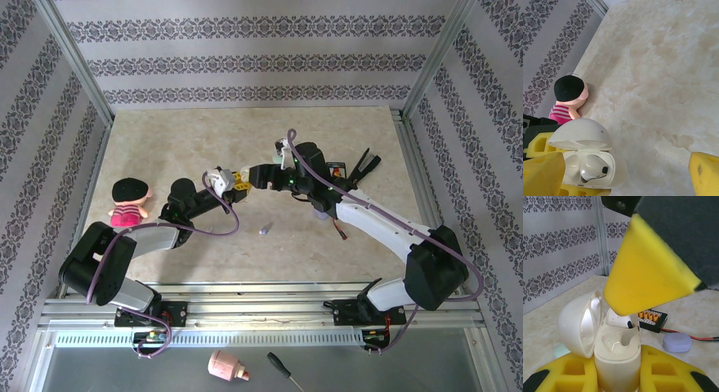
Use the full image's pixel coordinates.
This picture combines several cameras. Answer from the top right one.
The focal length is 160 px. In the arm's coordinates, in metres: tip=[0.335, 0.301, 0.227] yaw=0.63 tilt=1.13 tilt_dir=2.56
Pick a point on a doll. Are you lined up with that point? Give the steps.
Doll: pixel (568, 98)
Where the gripper would land if lowered vertically: (710, 183)
Error right in the image ≈ -0.306 m
Error up in the image ≈ 0.230 m
Image right, in the arm's axes = (cos(yaw), sin(yaw)) = (cos(0.63), sin(0.63)) = (0.808, 0.589)
Image up, in the arm's axes = (-sin(yaw), cos(yaw)) = (-0.589, 0.808)
Move = error right * image right + error up * image up = -0.306 * (0.808, 0.589) + 0.230 * (-0.589, 0.808) = (-0.383, 0.006) m
Target = tip + move = (0.335, 0.301) + (-0.383, 0.006) = (-0.048, 0.307) m
Distance to move = sqrt((-0.383)^2 + 0.006^2) = 0.383 m
Lined up (within 0.02 m)? 0.383 >= 0.02, so no
